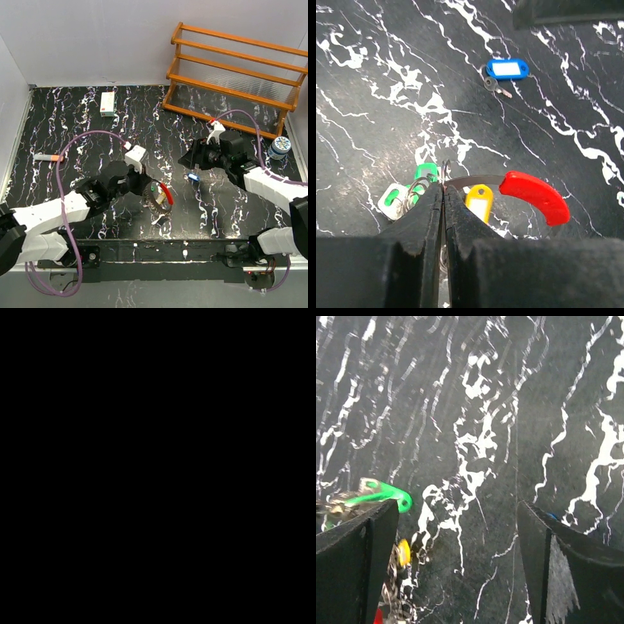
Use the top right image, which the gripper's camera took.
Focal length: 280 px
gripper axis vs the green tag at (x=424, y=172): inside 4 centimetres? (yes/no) No.
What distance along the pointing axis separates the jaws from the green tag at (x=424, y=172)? Roughly 6.3 centimetres.
